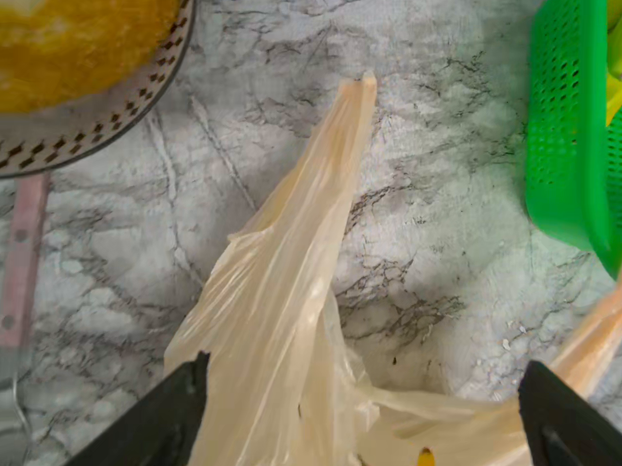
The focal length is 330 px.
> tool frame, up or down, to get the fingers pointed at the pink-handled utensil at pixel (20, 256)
Down.
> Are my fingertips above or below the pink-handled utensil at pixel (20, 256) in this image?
Below.
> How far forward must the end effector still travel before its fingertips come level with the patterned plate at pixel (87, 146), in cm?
10.6cm.
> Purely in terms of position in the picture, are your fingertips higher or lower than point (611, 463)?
Higher.
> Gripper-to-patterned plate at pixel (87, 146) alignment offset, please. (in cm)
Left: 14.4cm and up: 2.8cm.
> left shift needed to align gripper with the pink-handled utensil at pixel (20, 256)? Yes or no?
Yes.
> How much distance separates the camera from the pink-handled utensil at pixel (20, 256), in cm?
19.2cm.
